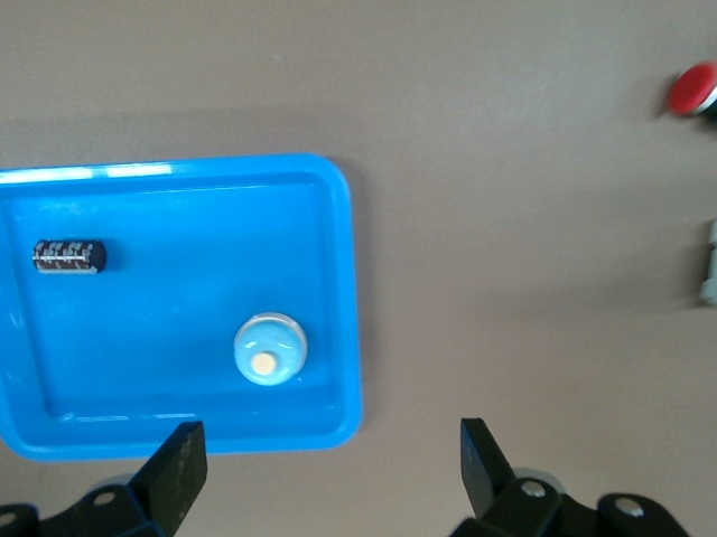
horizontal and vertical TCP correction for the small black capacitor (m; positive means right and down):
-0.229, -0.049
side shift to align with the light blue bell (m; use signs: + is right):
-0.064
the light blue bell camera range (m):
0.367
